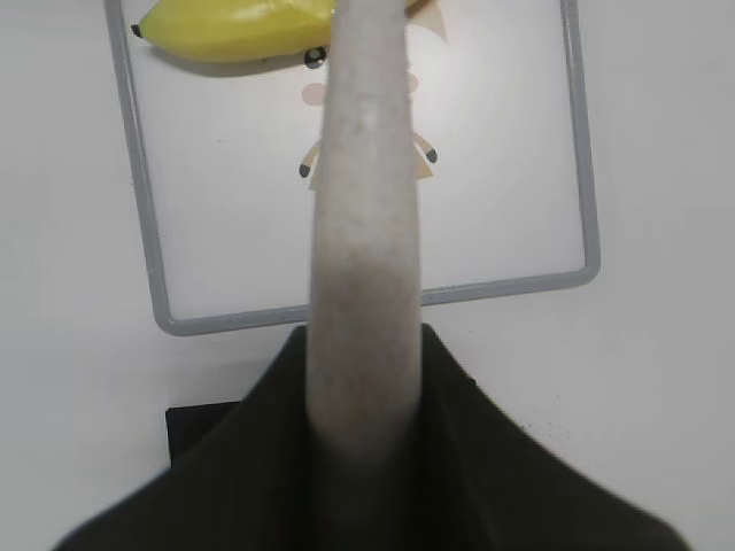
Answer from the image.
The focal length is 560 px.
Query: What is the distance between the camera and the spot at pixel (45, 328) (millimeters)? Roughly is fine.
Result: 284 millimetres.
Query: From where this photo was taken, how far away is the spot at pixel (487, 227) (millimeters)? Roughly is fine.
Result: 278 millimetres.
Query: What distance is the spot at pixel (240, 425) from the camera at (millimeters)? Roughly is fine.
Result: 81 millimetres.
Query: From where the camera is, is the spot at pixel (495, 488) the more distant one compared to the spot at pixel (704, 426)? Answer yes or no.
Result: No.
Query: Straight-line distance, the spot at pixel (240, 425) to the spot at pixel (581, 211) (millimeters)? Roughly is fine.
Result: 236 millimetres.
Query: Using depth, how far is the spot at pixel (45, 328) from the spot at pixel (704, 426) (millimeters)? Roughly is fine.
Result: 337 millimetres.
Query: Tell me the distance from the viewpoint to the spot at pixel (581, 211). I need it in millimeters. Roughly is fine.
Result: 278 millimetres.
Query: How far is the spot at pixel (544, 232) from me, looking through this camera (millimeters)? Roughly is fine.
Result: 279 millimetres.
